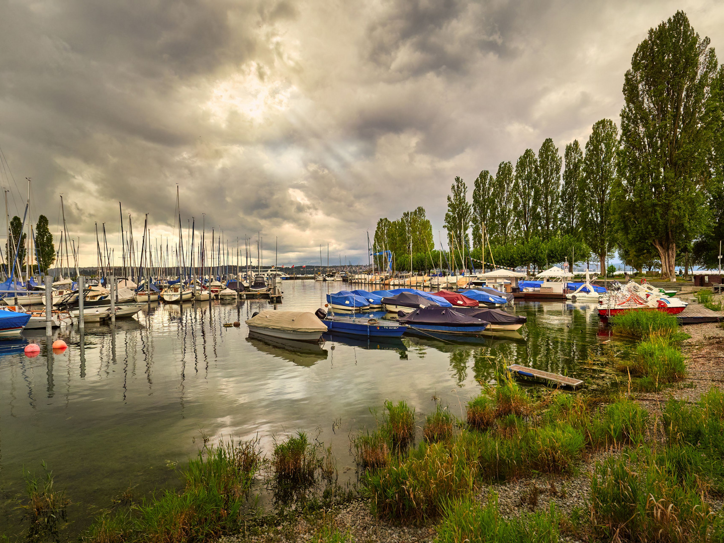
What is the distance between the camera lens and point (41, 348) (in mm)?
24812

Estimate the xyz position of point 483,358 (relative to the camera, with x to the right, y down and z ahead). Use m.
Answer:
(7.17, 5.14, 19.74)

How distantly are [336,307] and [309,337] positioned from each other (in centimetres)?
1373

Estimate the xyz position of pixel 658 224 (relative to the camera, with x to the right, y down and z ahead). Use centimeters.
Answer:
(3618, -568, 4015)

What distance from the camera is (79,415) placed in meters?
12.9

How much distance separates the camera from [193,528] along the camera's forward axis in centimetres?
596

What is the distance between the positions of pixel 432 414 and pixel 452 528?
6912 mm

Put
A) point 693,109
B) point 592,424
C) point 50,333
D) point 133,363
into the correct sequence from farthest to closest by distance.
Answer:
1. point 693,109
2. point 50,333
3. point 133,363
4. point 592,424

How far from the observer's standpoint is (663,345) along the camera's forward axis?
14.6m

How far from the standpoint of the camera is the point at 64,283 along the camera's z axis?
2676 inches

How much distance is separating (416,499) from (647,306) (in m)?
29.2

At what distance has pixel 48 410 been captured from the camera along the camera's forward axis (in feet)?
44.3

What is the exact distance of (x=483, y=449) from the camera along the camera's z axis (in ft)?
24.9

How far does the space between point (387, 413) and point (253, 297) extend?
63783 mm

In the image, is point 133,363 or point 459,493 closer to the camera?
point 459,493

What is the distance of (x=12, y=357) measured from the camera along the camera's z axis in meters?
22.1

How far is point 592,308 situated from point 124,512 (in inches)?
1815

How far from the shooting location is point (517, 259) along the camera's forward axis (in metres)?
70.9

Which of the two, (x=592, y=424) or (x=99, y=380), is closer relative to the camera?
(x=592, y=424)

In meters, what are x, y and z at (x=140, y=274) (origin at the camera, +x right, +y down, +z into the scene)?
(-45.43, 0.75, 71.89)

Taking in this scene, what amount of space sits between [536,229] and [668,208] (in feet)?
105

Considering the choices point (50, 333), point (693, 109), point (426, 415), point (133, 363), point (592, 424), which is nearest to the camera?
point (592, 424)

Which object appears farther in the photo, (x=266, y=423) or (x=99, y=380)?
(x=99, y=380)
